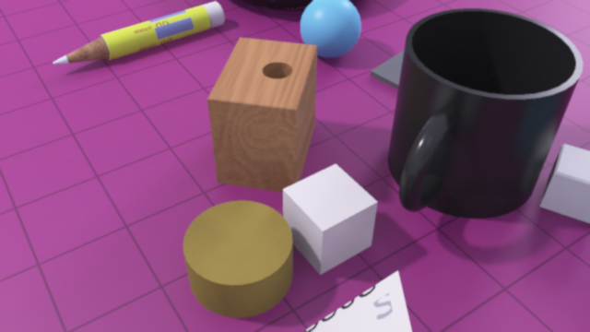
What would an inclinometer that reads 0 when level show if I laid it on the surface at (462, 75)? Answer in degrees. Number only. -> 90
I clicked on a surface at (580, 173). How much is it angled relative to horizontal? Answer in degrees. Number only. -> 1
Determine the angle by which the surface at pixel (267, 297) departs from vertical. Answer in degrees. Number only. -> 0
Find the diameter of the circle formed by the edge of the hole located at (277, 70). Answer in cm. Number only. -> 1.6
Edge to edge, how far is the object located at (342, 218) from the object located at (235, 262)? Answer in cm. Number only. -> 0.6
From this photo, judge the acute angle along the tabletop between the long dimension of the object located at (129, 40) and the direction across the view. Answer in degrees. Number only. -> 35
